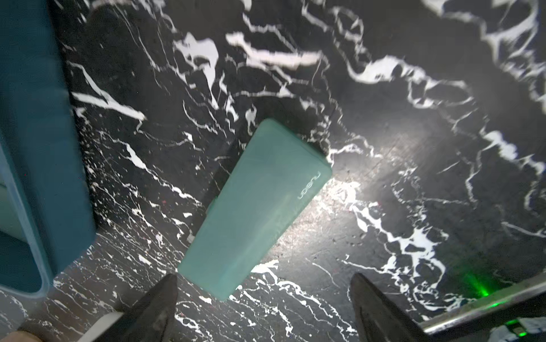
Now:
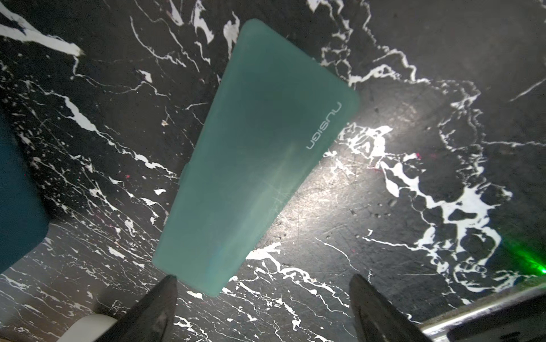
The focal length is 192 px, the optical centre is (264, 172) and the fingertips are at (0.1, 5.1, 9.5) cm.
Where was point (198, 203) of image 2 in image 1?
[219, 228]
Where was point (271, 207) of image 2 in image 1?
[271, 235]
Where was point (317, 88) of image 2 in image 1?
[304, 162]
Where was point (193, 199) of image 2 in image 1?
[216, 225]
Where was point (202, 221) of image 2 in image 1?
[221, 241]
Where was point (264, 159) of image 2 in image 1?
[268, 202]
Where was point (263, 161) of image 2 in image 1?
[267, 205]
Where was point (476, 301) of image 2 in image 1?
[433, 318]
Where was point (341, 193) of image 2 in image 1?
[324, 226]
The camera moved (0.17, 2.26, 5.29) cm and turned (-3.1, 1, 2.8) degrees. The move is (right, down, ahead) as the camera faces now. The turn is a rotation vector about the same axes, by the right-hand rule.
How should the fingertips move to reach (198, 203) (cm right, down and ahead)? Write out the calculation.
In image 1: (219, 228)
Lens distortion: small
Without the rotation = (219, 228) rotated by (3.1, -1, -2.8) degrees = (219, 219)
Parallax in x = 219 - 198 = 21 px
Pixels from centre = 219 - 264 = -45 px
Depth = (focal length · move right - pixels from centre · move ahead) / parallax = (192 · 0.17 - (-45) · 5.29) / 21 = (32.64 - (-238.05)) / 21 = 270.69 / 21 = 12.9 cm
Right of the camera ≈ -4.5 cm
Down from the camera ≈ 1.9 cm
From the fingertips = (right, down, depth) - fingertips = (-4.5, 1.9, 12.9) - (0.1, 5.1, 9.5) = (-4.6, -3.2, 3.4) cm
If I closed now, would that point be between the fingertips? no
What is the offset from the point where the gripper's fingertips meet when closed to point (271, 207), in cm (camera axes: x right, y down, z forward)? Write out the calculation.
In image 1: (271, 235)
Lens distortion: small, but non-square pixels can throw off triangulation
Depth by eye ≈ 13.0 cm
Right of the camera ≈ 0.4 cm
Down from the camera ≈ 2.2 cm
From the fingertips = (right, down, depth) - fingertips = (0.4, 2.2, 13.0) - (0.1, 5.1, 9.5) = (0.3, -2.9, 3.5) cm
If I closed now, would that point be between the fingertips? no
